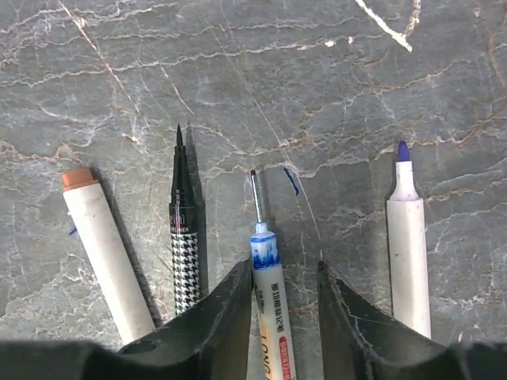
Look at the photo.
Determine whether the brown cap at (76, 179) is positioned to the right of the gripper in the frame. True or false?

false

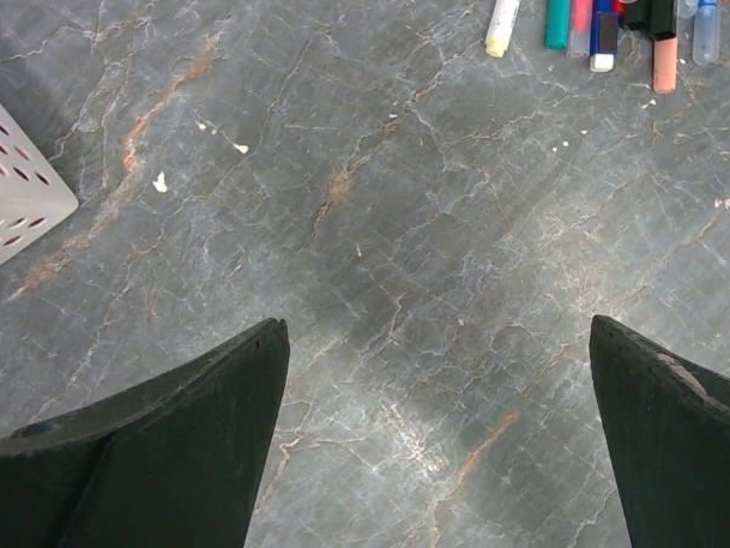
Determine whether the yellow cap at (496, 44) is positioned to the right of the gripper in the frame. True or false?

true

